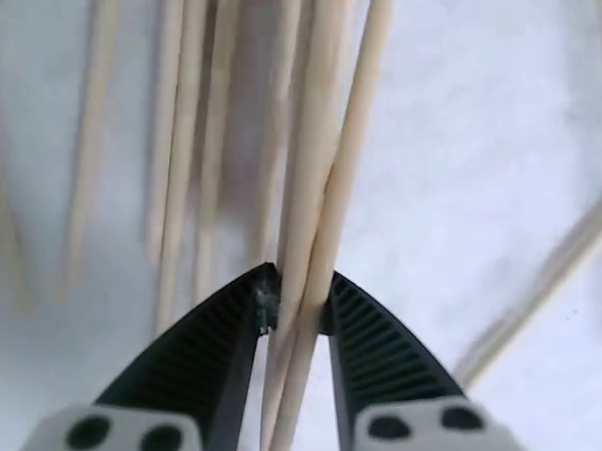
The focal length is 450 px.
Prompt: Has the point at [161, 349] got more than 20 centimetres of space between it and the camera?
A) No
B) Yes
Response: A

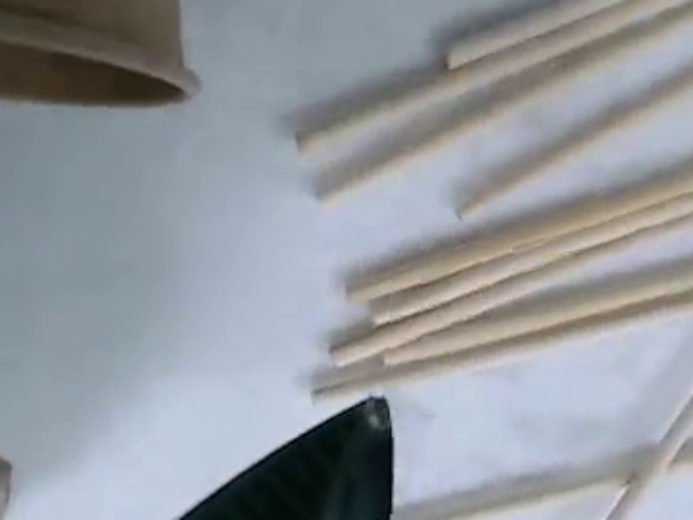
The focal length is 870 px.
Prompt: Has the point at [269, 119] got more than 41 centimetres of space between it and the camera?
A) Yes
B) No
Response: B

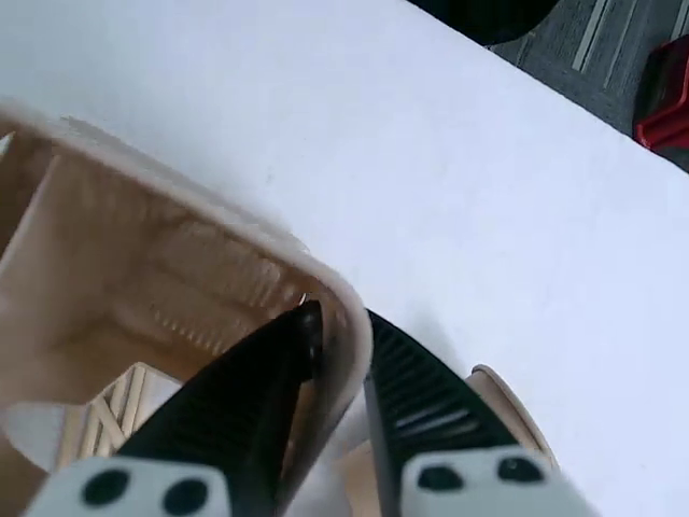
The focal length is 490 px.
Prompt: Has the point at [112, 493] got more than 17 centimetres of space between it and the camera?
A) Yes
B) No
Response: B

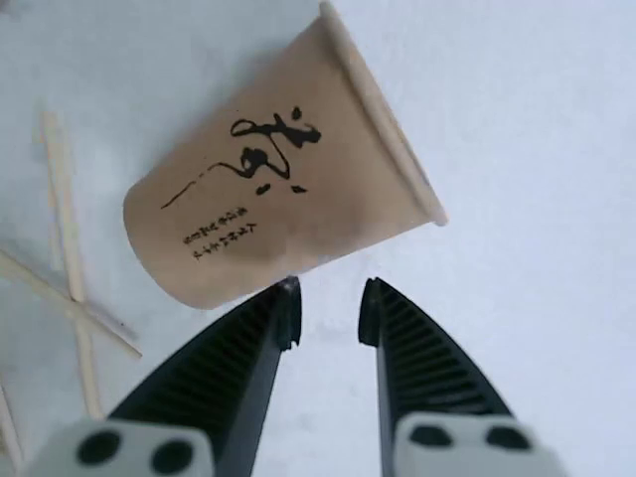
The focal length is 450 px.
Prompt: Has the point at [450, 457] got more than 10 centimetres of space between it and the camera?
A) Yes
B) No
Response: B

